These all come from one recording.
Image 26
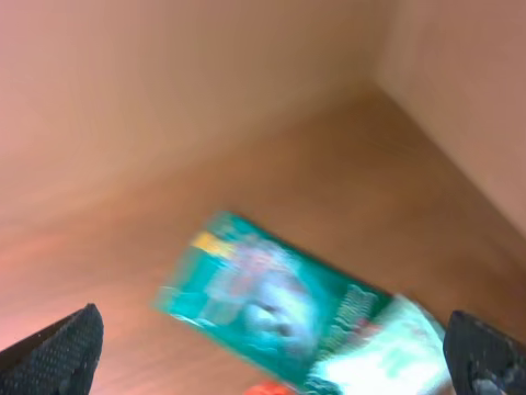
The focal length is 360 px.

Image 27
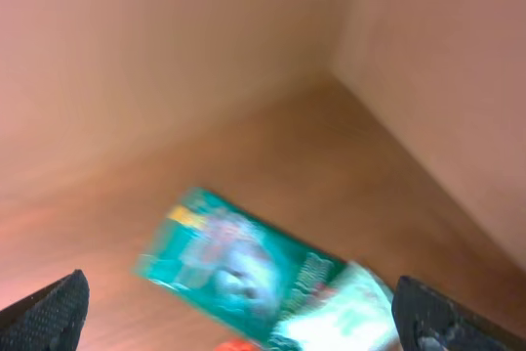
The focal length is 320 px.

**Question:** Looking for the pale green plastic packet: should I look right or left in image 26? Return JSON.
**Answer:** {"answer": "right"}

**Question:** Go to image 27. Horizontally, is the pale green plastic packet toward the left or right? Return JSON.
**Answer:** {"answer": "right"}

